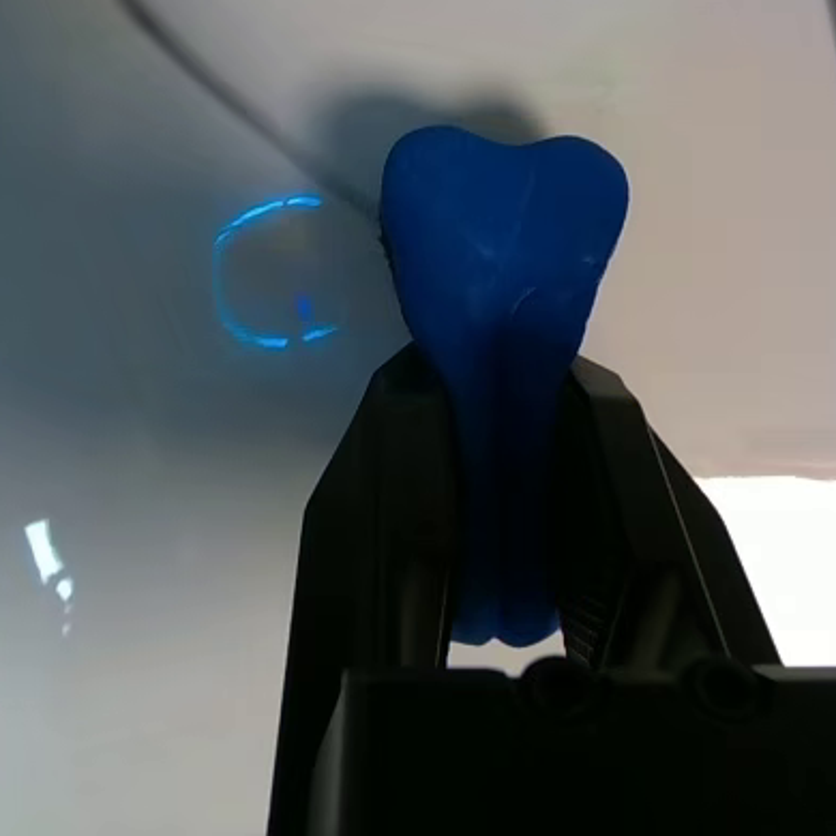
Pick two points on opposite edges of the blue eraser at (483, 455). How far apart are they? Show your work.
Real span ≈ 7.2 cm
Edge pixels: (469, 642), (509, 145)
Span in pixels = √((509 - 469)² + (642 - 145)²) = 499 px
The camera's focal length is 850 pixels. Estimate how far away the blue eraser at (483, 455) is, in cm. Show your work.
Depth = focal length × real span / span in pixels = 850 × 7.2 / 499 = 12.3 cm
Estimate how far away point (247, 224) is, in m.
0.150
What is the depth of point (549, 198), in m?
0.122
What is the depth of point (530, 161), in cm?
12.2
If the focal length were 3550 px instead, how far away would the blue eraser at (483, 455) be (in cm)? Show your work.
Depth = focal length × real span / span in pixels = 3550 × 7.2 / 499 = 51.2 cm
